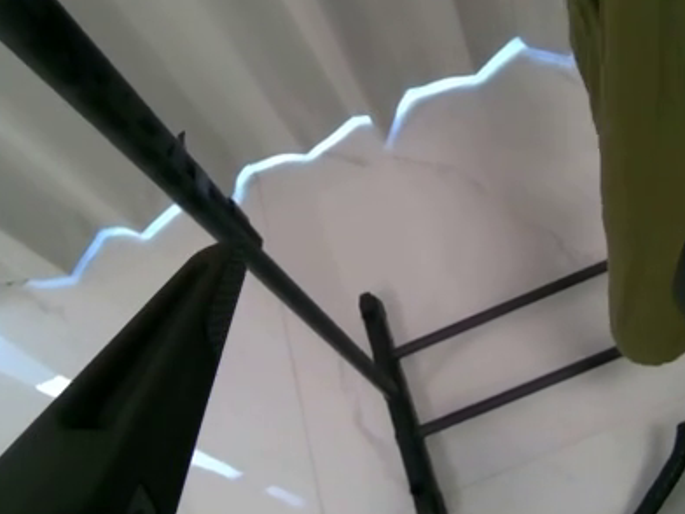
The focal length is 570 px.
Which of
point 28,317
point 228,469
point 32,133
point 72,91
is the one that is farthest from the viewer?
point 28,317

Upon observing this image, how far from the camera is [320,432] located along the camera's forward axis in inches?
36.96

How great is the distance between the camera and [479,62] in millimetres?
1209

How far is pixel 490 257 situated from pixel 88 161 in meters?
0.83

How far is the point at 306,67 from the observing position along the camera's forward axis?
1.17 metres

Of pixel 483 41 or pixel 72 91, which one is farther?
pixel 483 41

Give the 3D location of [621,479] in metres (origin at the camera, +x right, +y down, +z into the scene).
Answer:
(0.376, 0.302, 0.719)

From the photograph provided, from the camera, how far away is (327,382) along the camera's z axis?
0.98 metres

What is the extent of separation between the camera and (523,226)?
99.2cm

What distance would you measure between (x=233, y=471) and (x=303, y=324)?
0.28m

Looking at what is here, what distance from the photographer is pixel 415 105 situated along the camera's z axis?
4.119 feet

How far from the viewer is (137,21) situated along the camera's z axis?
104.0cm

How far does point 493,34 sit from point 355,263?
0.57 m

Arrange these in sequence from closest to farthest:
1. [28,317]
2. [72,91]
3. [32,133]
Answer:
[72,91], [32,133], [28,317]

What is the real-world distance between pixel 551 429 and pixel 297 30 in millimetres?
843

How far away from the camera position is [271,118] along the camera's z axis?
1.23m

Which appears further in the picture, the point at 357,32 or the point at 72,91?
the point at 357,32

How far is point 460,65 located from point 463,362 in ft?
2.17

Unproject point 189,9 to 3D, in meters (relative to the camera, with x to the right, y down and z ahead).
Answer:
(-0.261, -0.430, 1.032)

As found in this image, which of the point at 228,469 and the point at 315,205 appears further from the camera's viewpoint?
the point at 315,205

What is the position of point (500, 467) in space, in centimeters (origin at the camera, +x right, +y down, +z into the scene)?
(22.9, 30.5, 79.2)

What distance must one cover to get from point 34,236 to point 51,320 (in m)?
0.19

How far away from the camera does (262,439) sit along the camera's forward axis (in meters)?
0.97
